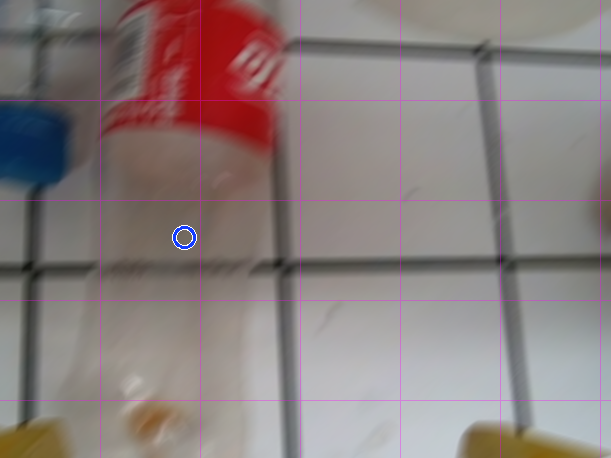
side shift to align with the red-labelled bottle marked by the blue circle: 3 cm to the left
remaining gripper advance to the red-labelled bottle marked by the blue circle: 10 cm
